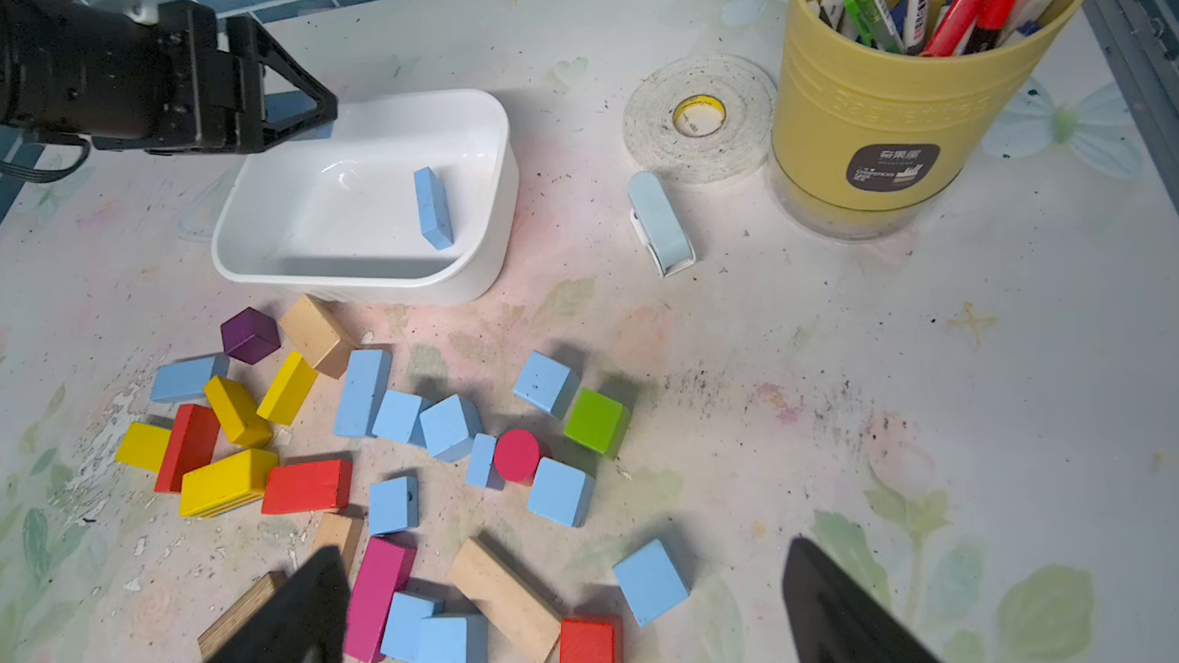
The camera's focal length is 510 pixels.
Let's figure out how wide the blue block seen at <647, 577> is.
1.2 inches.
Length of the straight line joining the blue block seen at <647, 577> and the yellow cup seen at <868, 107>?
9.8 inches.
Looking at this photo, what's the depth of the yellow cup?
9.6 inches.
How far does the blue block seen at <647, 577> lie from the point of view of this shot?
10.7 inches.
